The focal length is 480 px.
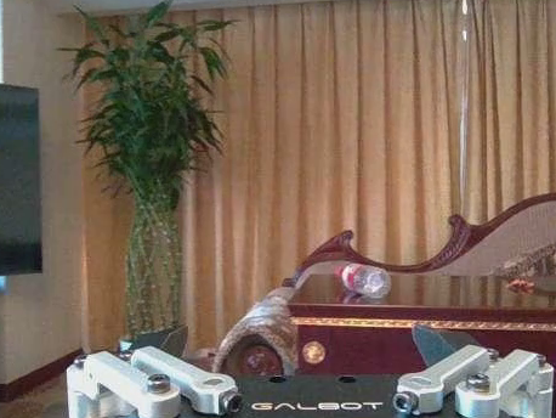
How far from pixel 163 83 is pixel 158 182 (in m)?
0.50

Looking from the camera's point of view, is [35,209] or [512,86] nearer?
[35,209]

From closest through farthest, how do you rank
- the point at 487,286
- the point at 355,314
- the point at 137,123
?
the point at 355,314 → the point at 487,286 → the point at 137,123

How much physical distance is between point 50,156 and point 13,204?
68.0 cm

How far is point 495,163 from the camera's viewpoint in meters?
2.93

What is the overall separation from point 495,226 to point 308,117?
1.31 metres

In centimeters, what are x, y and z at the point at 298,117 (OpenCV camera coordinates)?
(13.1, -58.5, 308.3)

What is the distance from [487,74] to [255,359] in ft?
7.59

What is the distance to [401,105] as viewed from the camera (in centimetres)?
299.1

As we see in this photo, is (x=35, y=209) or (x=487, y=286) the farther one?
(x=35, y=209)

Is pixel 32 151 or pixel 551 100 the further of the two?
pixel 551 100

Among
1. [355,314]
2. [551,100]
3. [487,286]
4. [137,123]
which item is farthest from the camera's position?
[551,100]

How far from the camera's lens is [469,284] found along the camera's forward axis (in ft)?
3.69

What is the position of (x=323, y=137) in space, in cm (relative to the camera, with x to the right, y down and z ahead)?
(29.2, -45.0, 305.7)

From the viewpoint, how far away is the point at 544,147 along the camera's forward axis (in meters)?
2.89

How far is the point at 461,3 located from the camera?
116.38 inches

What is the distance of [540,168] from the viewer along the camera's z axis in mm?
2894

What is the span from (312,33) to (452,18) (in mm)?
861

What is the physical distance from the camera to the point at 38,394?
2.58 m

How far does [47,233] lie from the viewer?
288.8 centimetres

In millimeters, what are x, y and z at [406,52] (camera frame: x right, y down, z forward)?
(800, -971, 2996)

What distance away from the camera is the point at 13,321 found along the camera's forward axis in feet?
8.43

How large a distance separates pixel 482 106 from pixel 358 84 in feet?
2.51
